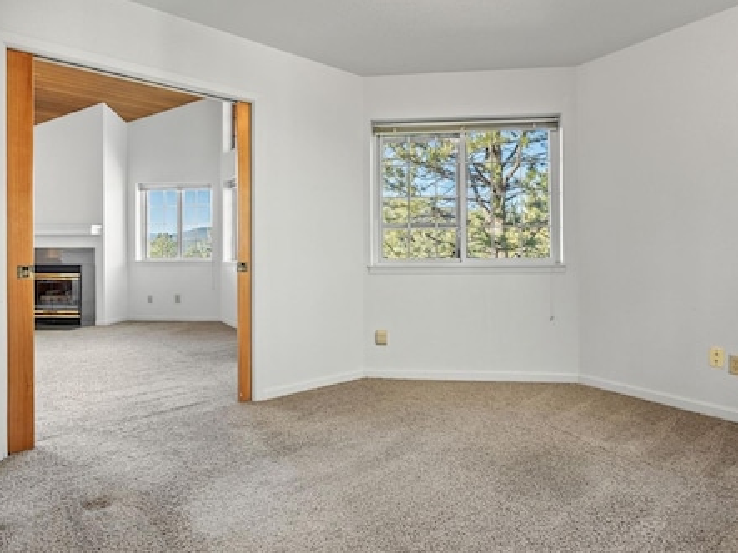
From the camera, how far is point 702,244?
302 centimetres

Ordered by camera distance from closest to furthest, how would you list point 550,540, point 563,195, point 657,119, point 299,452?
point 550,540 → point 299,452 → point 657,119 → point 563,195

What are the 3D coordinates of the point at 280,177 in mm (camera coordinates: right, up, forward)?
(-581, 665, 3567)

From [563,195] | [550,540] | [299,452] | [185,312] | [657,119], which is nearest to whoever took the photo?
[550,540]

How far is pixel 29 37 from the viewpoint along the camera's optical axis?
2544 mm

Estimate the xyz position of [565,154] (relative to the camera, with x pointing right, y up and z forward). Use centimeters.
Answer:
(143, 89, 375)

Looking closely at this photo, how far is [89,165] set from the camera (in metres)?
7.10

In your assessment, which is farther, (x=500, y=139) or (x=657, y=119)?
(x=500, y=139)

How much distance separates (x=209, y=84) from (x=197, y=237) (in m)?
4.57

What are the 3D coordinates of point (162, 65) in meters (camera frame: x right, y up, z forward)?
(-1.15, 1.18, 2.99)

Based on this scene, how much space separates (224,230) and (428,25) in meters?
4.77

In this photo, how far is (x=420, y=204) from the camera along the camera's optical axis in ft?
13.3

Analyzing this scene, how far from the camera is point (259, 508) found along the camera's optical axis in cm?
205

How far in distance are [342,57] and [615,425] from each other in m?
2.85

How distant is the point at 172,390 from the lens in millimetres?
3808

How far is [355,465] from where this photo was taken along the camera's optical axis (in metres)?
2.42

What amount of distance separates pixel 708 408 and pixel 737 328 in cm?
50

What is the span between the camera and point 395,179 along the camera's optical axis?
4.08 meters

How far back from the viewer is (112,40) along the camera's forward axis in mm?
2809

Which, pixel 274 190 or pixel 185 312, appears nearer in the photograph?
pixel 274 190

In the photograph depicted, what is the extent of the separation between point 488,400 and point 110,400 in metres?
2.41

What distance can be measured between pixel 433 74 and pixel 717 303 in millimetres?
2425

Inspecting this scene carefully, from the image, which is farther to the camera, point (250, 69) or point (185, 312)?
point (185, 312)
